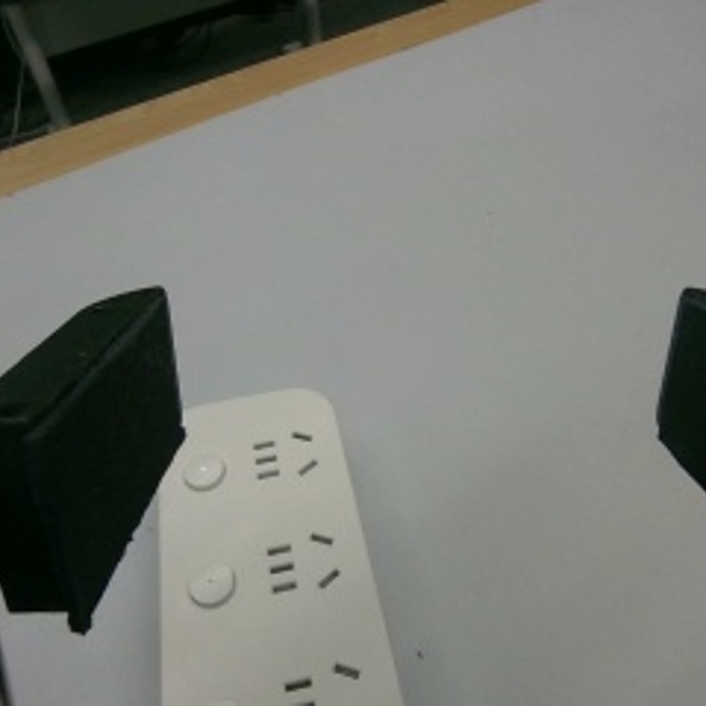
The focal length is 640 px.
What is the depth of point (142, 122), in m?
0.497
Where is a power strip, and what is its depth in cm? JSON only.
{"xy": [275, 639], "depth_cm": 19.4}
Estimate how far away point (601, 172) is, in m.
0.408
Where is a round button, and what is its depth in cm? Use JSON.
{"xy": [213, 583], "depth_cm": 20.5}
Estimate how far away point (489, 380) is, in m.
0.297
